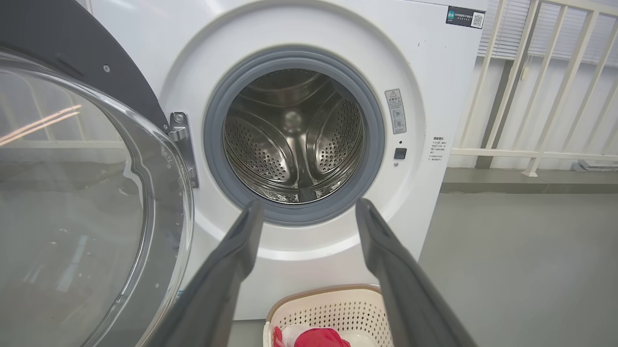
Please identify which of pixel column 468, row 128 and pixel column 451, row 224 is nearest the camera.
Pixel column 451, row 224
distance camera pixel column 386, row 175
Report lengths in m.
0.48 m
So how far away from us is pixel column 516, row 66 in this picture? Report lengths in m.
1.27 m
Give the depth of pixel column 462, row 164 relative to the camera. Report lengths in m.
1.53 m
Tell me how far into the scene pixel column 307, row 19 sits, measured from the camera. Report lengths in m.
0.35 m
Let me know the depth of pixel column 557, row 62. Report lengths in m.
1.26 m
